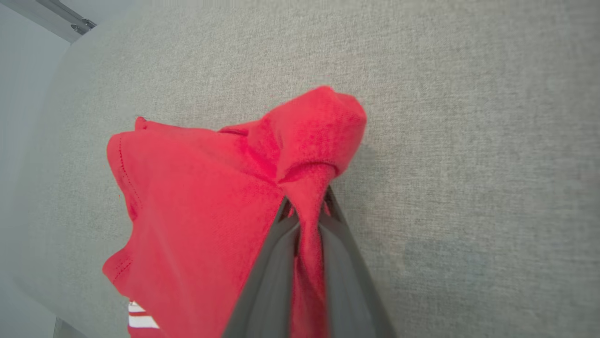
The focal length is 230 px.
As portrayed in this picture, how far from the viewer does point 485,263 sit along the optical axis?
11.6cm

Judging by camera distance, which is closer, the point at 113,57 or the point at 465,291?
the point at 465,291

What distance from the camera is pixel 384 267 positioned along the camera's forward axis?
13.3 cm

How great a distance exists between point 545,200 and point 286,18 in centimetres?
21.9

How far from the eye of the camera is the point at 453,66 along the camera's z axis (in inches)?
5.49

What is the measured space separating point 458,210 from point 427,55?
0.322 ft

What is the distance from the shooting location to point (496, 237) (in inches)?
4.56

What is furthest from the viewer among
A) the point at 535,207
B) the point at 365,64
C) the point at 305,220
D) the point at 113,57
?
the point at 113,57

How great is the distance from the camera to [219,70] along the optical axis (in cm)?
21.8

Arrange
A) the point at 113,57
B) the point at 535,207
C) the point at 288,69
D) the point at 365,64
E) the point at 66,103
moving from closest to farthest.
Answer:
the point at 535,207 < the point at 365,64 < the point at 288,69 < the point at 113,57 < the point at 66,103

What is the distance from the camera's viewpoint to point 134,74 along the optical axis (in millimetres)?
281

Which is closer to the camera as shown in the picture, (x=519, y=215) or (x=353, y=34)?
(x=519, y=215)

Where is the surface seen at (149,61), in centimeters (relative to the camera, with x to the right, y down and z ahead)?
(-18.1, -12.8, 27.4)

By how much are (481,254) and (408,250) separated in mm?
35

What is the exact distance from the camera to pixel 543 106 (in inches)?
4.65

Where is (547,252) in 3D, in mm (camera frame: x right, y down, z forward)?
(122, 41, 107)

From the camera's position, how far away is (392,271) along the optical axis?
0.432 feet

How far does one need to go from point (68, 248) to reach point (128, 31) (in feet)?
1.006

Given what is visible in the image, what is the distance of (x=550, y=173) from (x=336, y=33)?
16.0 centimetres

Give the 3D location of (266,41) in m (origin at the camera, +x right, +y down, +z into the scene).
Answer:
(-0.029, -0.112, 0.203)

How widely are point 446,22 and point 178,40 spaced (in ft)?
0.870

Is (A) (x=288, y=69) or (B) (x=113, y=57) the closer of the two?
(A) (x=288, y=69)

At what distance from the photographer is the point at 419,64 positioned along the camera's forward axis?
5.80 inches
